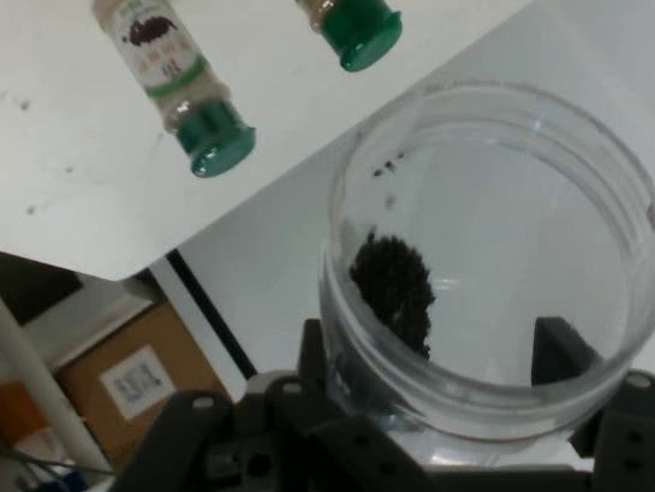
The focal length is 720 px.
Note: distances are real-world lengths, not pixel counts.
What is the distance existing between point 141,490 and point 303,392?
1.55 inches

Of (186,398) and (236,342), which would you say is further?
(236,342)

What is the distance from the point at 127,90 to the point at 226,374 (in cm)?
71.8

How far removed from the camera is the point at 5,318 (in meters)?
1.092

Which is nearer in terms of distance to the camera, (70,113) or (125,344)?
(70,113)

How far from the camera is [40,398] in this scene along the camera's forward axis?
3.473 ft

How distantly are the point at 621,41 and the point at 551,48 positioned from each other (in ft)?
0.276

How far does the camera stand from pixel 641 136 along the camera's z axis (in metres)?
0.919

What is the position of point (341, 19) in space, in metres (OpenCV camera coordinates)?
(0.007, -0.108, 0.350)

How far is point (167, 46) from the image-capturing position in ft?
1.173

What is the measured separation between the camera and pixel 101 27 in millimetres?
372

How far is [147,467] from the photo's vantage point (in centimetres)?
11.5

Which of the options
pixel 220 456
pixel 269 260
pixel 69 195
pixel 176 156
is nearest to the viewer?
pixel 220 456

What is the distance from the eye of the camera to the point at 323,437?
0.115 meters

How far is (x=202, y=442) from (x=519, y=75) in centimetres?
90.7

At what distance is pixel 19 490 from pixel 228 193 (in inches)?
25.52

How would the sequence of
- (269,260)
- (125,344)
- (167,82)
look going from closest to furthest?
(167,82) → (269,260) → (125,344)

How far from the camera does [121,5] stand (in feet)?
1.183

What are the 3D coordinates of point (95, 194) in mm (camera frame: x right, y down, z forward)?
(-177, -39, 558)

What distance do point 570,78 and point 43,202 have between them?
0.682m

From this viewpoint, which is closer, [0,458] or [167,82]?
[167,82]

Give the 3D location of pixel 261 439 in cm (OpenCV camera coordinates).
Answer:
(-1.2, 3.6, 13.5)

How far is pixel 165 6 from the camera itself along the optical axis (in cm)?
36.8
